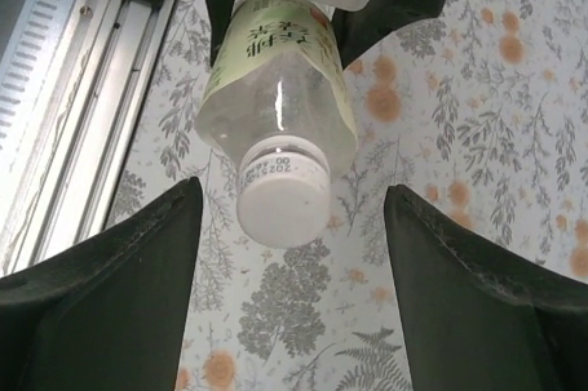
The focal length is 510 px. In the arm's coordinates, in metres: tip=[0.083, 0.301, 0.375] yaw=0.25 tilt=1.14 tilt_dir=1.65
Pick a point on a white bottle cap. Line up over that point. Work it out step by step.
White bottle cap: at (286, 199)
Where the gripper would land: (288, 196)
Offset right in the picture ≈ 0.000 m
Offset up in the picture ≈ -0.001 m
Picture right, in the arm's axes = (cos(yaw), sin(yaw)) = (cos(0.25), sin(0.25)) = (0.969, 0.247)
Picture up, in the arm's axes = (-sin(yaw), cos(yaw)) = (-0.247, 0.969)
Move = offset right · picture right + offset up · picture up = 0.000 · (0.969, 0.247) + (-0.001) · (-0.247, 0.969) = (0.000, -0.001) m
Target = tip + move = (0.083, 0.301) + (0.000, -0.001) = (0.083, 0.300) m
Length of the move = √(0.000² + (-0.001)²) = 0.001 m
Already lined up (within 0.02 m)? 0.001 < 0.02, so yes
